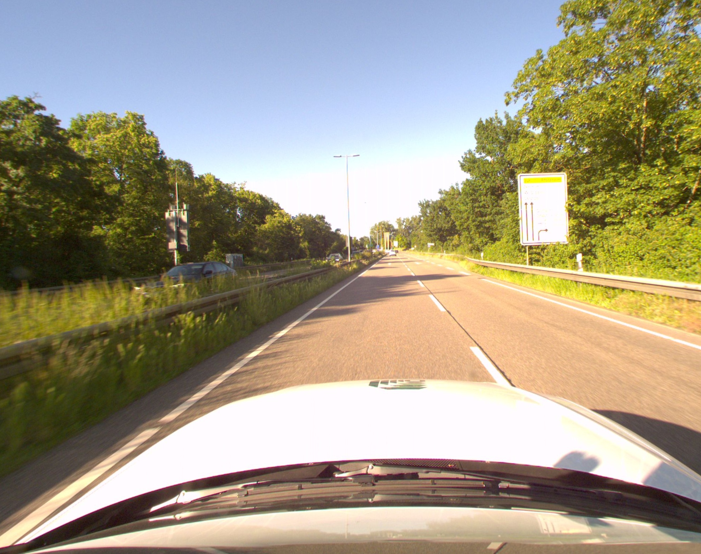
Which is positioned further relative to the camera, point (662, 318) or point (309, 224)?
point (309, 224)

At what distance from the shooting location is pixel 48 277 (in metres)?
19.7

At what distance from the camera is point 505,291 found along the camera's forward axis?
11541mm

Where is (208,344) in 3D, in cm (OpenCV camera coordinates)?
(-223, 104, 600)

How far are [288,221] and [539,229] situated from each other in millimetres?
50572

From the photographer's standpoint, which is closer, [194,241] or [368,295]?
[368,295]

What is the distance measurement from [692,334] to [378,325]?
5.39 meters

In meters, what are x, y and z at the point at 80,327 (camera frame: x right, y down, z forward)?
(-3.03, 0.54, 4.41)

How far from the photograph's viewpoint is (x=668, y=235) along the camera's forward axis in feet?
32.4

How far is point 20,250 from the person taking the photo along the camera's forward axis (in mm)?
18528

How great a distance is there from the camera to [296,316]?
8491 millimetres

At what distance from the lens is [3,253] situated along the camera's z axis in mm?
16334

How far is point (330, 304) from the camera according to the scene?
1016cm

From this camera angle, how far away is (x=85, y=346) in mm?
4482

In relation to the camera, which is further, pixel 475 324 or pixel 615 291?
pixel 615 291

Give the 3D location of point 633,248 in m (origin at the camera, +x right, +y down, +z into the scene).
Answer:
(10.25, -1.01, 11.22)

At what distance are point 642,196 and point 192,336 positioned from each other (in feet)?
51.0

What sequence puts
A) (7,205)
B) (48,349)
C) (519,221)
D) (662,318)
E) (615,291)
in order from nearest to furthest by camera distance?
(48,349)
(662,318)
(615,291)
(519,221)
(7,205)

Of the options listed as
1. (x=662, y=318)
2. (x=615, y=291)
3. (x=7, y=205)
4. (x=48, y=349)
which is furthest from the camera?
(x=7, y=205)

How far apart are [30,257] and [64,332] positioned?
19333 mm

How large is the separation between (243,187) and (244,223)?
36.0 feet

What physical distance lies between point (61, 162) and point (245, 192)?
5063 cm

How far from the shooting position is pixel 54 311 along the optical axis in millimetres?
4542
